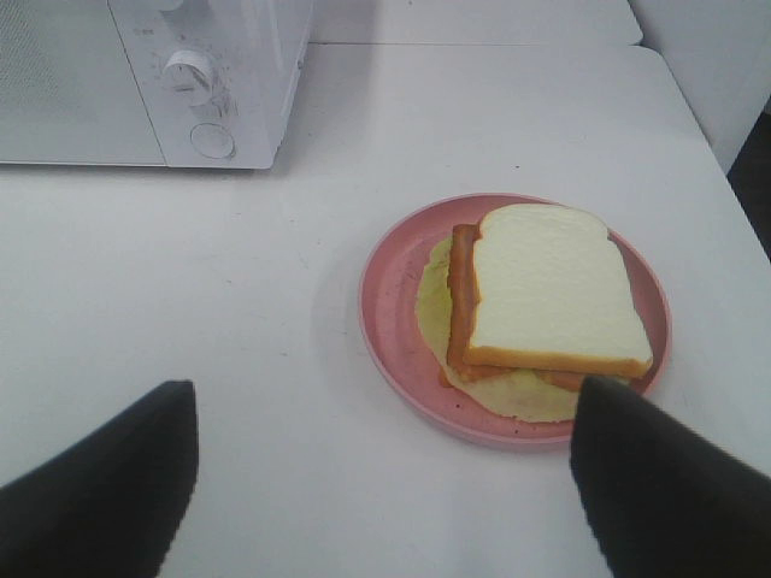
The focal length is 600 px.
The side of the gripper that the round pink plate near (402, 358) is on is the right.
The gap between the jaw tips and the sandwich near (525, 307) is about 26.8 centimetres.
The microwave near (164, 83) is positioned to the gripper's left.
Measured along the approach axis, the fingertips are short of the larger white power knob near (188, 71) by 35.9 centimetres.
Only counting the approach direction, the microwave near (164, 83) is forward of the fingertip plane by 36.5 centimetres.
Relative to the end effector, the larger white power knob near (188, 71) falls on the left.
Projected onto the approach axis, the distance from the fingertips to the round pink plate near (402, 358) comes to 25.5 centimetres.
